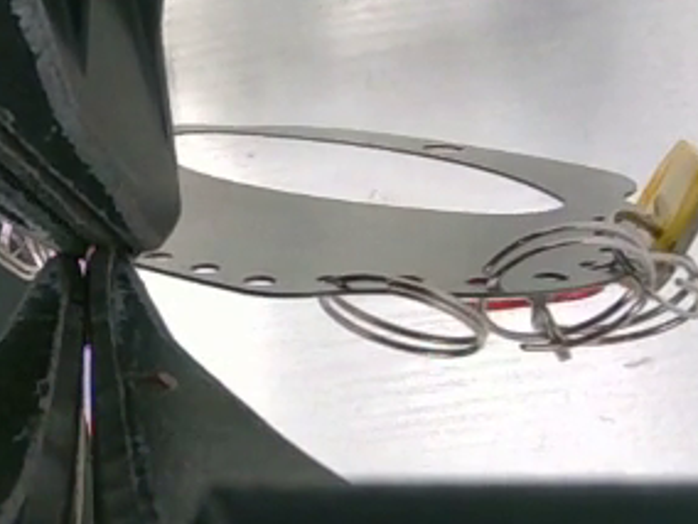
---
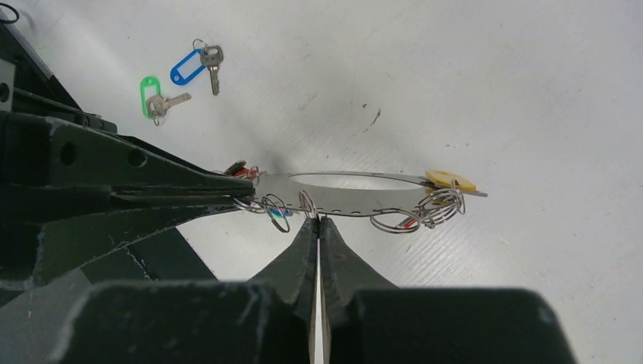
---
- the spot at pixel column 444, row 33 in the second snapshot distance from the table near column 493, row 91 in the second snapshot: 6.9 cm.
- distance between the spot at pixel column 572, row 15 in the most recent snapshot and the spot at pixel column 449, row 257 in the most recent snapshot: 23.2 cm.
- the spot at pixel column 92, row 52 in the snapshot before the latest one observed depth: 11.5 cm.
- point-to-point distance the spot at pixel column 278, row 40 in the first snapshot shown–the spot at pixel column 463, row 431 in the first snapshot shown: 12.7 cm.
